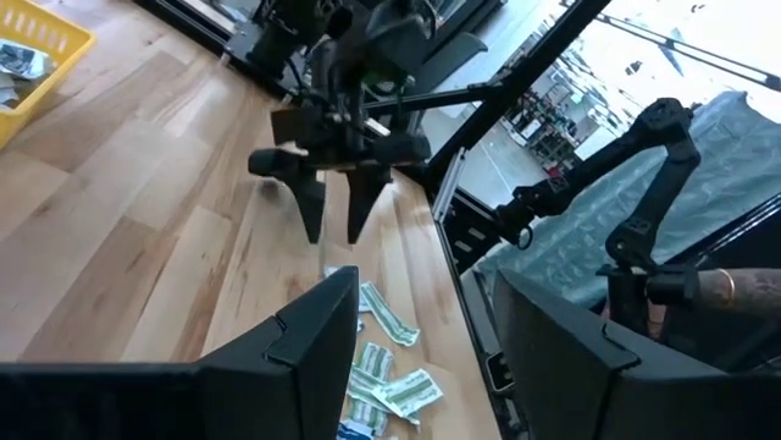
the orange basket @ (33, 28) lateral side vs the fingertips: left
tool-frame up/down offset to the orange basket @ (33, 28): 9.5 centimeters up
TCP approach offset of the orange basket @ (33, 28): 26.0 centimeters
